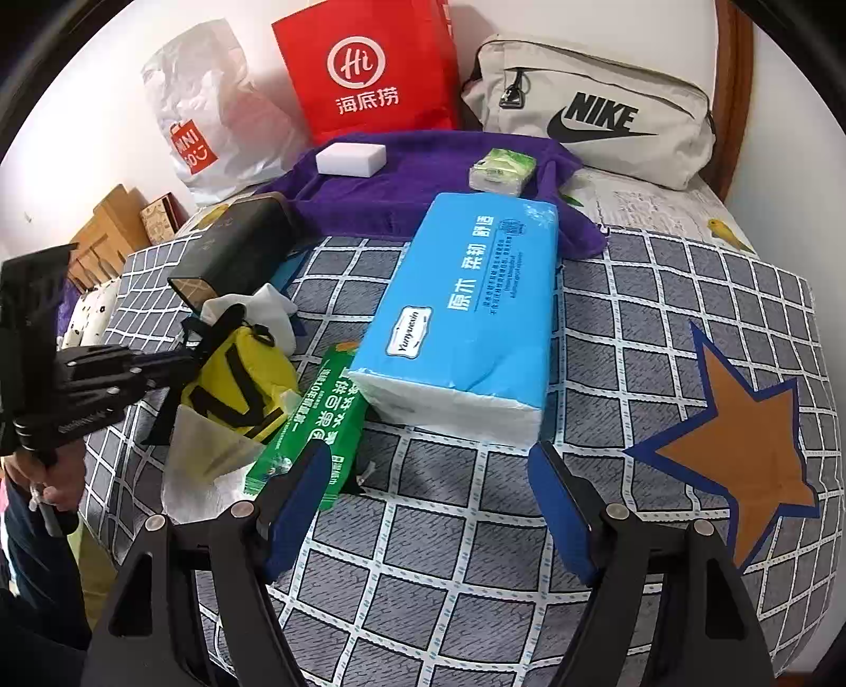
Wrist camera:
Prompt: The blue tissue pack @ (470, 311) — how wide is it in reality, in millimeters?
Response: Around 86 mm.

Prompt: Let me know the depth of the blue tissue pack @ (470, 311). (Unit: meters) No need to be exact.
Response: Around 0.14 m.

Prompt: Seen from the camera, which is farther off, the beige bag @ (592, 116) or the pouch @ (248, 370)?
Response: The beige bag.

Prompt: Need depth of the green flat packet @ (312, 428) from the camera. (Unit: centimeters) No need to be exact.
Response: Around 16 cm.

